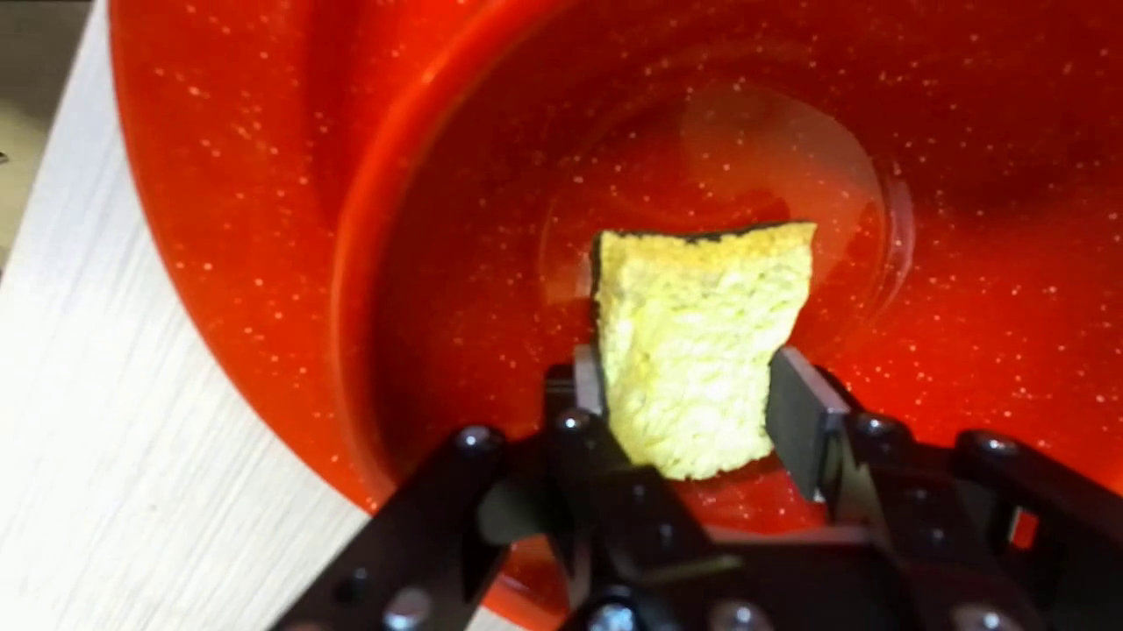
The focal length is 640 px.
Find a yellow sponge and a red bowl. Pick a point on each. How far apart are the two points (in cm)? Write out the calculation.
Yellow sponge: at (699, 294), depth ≈ 15.5 cm
Red bowl: at (906, 121), depth ≈ 15.2 cm
Gap in the image plane ≈ 6.3 cm
Depth gap = 15.5 − 15.2 = 0.3 cm
Straight-line distance = √(gap in the image plane² + depth gap²) = √(6.3² + 0.3²) = 6.3 cm
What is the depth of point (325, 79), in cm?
14.5
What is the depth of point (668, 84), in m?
0.149
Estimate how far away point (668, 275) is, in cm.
15.2
